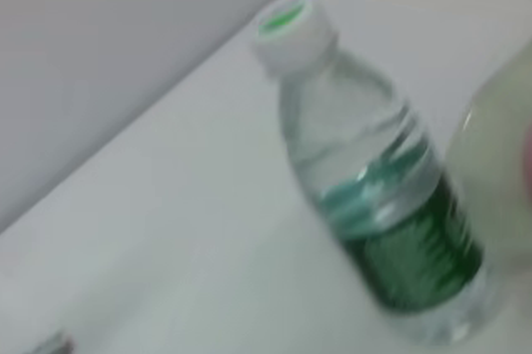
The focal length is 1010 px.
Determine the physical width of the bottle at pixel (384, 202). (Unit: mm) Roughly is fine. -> The estimated width of the bottle at pixel (384, 202) is 57 millimeters.
